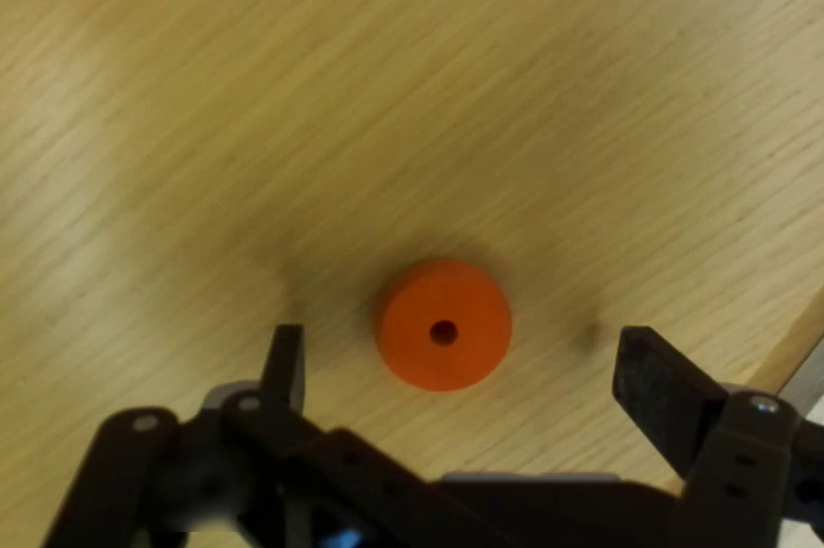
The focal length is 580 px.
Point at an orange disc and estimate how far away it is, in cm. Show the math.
Location: (443, 328)
Endpoints: (376, 325), (511, 325)
Size in pixels = 511 - 376 = 135 px
Actual size ≈ 3.6 cm
Distance from the camera = focal length · actual size / size in pixels = 580 · 3.6 / 135 = 15.5 cm
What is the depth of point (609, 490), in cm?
9.4
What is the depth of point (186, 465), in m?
0.108
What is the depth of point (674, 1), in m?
0.139
